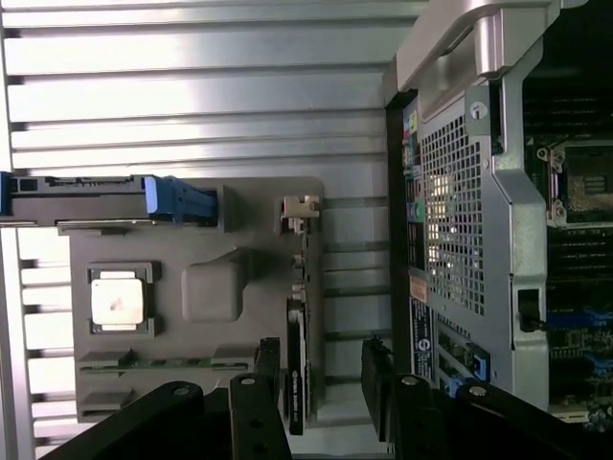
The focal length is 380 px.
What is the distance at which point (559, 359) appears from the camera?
0.33 metres

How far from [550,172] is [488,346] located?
0.666ft

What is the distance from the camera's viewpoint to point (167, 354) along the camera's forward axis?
328 millimetres

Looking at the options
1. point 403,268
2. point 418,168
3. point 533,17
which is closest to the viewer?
point 533,17

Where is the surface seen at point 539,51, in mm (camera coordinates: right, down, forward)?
(115, -90, 184)

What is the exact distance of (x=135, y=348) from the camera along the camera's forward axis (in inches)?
12.83

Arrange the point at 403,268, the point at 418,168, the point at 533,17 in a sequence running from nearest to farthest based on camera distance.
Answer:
the point at 533,17, the point at 418,168, the point at 403,268

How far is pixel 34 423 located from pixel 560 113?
536 millimetres

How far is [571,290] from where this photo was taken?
325 millimetres

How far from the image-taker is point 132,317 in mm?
311

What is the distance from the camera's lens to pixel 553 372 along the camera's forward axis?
0.33m

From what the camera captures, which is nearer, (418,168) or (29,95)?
(418,168)

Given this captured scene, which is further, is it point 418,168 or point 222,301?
point 418,168

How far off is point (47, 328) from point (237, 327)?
16.9 centimetres

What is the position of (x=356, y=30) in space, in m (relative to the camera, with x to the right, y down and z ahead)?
(0.045, -0.180, 0.330)

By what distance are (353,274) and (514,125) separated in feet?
0.62

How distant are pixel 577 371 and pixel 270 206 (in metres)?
0.31

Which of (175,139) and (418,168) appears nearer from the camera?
(418,168)

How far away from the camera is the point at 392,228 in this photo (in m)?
0.32

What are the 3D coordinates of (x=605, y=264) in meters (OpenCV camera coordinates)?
(0.261, 0.027, 0.325)

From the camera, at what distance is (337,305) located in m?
0.34

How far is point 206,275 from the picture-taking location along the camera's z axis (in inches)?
7.45

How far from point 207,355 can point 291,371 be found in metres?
0.11
